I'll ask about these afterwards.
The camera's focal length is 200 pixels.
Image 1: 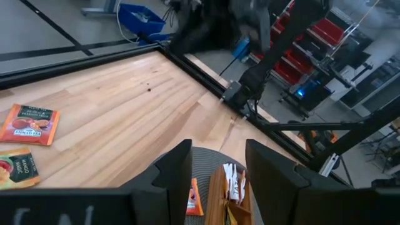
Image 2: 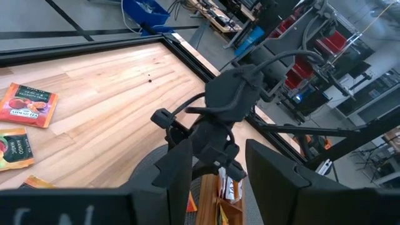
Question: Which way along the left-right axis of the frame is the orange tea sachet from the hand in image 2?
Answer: Left.

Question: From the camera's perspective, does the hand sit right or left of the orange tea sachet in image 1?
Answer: Right.

